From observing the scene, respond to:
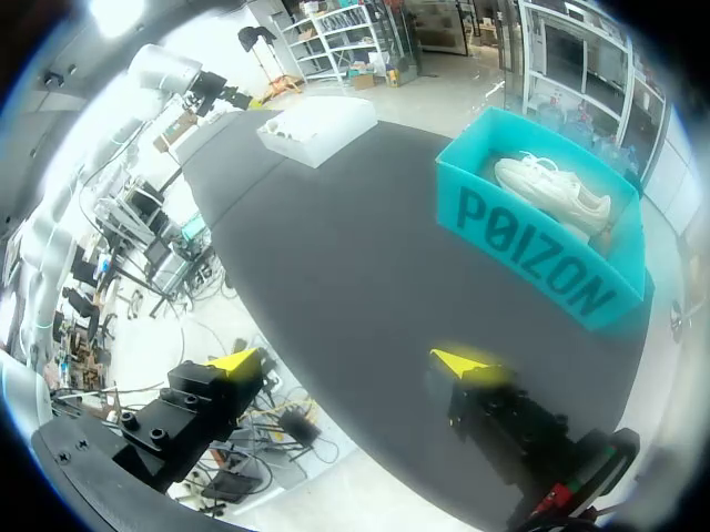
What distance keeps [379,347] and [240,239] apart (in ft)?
1.585

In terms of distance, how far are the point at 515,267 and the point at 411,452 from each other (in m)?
0.355

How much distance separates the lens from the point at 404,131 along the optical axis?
62.8 centimetres

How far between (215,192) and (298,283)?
668 millimetres

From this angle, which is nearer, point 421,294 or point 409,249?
point 421,294

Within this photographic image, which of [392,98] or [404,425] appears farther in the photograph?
[392,98]

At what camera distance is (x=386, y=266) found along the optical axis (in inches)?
17.15

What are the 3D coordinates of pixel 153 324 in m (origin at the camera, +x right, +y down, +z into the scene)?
(-2.034, 0.580, 1.784)

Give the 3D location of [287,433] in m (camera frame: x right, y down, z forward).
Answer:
(-0.285, 0.791, 0.894)

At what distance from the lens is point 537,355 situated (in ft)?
0.888

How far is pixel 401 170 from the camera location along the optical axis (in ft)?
1.788

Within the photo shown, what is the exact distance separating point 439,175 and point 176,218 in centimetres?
354.7

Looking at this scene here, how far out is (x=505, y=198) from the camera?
0.260 meters

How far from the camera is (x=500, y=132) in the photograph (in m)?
0.392

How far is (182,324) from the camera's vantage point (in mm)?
1622

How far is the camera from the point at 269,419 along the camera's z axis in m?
0.940

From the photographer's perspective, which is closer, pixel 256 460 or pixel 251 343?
pixel 256 460

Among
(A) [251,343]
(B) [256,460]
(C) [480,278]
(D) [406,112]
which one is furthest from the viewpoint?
(D) [406,112]

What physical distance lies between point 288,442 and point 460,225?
44.32 inches

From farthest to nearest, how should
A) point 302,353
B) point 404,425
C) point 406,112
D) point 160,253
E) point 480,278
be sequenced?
point 406,112 → point 160,253 → point 302,353 → point 480,278 → point 404,425

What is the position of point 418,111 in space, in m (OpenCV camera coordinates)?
(0.782, -1.729, 2.056)

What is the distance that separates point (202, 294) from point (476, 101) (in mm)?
3517

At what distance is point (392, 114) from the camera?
84.45 inches
